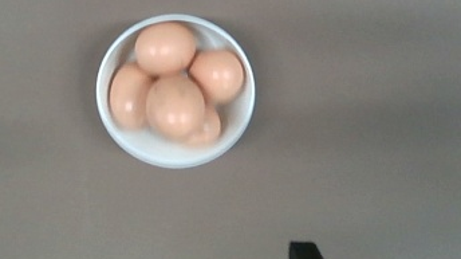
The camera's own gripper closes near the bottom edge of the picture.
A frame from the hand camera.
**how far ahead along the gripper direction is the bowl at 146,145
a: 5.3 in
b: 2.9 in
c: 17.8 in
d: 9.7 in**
d

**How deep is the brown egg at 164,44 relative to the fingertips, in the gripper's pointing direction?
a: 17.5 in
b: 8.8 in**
b

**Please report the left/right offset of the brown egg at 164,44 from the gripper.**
Right: 0.2 in

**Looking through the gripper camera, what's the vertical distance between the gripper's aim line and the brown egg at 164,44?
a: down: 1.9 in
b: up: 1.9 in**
b

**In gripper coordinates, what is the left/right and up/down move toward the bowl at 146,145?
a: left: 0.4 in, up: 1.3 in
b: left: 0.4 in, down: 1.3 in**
b

